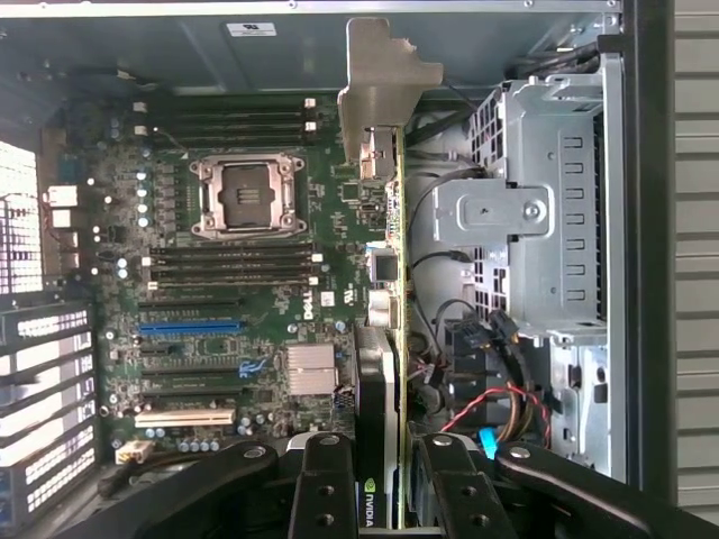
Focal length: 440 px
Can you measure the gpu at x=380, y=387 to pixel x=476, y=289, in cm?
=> 30.1 cm
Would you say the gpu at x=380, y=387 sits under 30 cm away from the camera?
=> yes
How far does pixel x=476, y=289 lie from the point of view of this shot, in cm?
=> 41.1 cm
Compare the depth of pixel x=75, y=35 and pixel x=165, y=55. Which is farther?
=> pixel x=165, y=55
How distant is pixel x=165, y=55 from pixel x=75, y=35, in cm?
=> 5.8 cm
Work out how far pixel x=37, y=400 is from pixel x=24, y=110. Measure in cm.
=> 21.3 cm
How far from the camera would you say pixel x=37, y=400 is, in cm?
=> 32.2 cm
